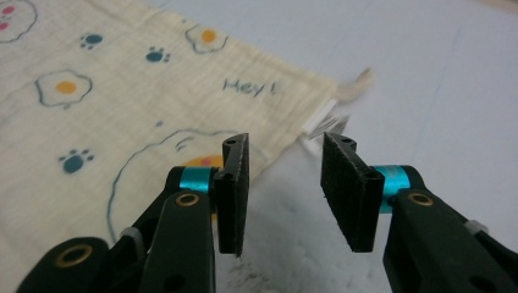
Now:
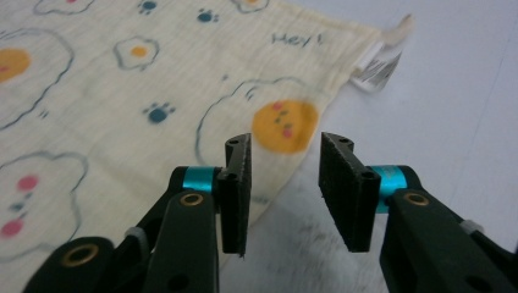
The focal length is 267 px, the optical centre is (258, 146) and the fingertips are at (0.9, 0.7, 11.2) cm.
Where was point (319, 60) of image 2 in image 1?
[269, 113]
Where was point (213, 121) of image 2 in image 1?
[132, 172]
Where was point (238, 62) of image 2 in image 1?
[180, 109]
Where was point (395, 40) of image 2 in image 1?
[350, 97]
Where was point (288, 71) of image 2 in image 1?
[233, 123]
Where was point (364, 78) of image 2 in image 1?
[312, 136]
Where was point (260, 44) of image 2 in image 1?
[209, 90]
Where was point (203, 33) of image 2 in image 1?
[148, 74]
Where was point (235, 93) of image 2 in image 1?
[164, 142]
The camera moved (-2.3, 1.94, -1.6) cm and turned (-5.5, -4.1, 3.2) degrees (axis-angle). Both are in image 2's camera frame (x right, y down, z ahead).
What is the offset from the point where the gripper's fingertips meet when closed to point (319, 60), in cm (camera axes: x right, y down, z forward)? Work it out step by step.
Same point in image 1: (269, 113)
Lens distortion: small
With the camera's turn undone = (269, 113) rotated by (5.5, 4.1, -3.2) degrees = (286, 85)
Disparity in x = 286 − 319 = -33 px
Pixels from centre = 286 − 258 = 28 px
Depth = (focal length × move right − pixels from centre × move ahead) / disparity = (267 × (-2.3) − 28 × (-1.6)) / (-33) = (-614.1 − (-44.8)) / (-33) = -569.3 / (-33) = 17.3 cm
Right of the camera = (x − centre x) × depth / focal length = (319 − 258) × 17.3 / 267 = 4.0 cm
Down from the camera = (y − centre y) × depth / focal length = (60 − 146) × 17.3 / 267 = -5.6 cm
From the fingertips = (right, down, depth) − fingertips = (4.0, -5.6, 17.3) − (0.9, 0.7, 11.2) = (3.1, -6.3, 6.1) cm
If I closed now, would that point be between the fingertips? no
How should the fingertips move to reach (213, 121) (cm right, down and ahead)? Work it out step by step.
Same point in image 1: (132, 172)
Lens distortion: small
With the camera's turn undone = (132, 172) rotated by (5.5, 4.1, -3.2) degrees = (156, 152)
Disparity in x = 156 − 213 = -57 px
Pixels from centre = 156 − 258 = -102 px
Depth = (focal length × move right − pixels from centre × move ahead) / disparity = (267 × (-2.3) − (-102) × (-1.6)) / (-57) = (-614.1 − 163.2) / (-57) = -777.3 / (-57) = 13.6 cm
Right of the camera = (x − centre x) × depth / focal length = (213 − 258) × 13.6 / 267 = -2.3 cm
Down from the camera = (y − centre y) × depth / focal length = (121 − 146) × 13.6 / 267 = -1.3 cm
From the fingertips = (right, down, depth) − fingertips = (-2.3, -1.3, 13.6) − (0.9, 0.7, 11.2) = (-3.2, -2.0, 2.4) cm
If I closed now, would that point be between the fingertips? no
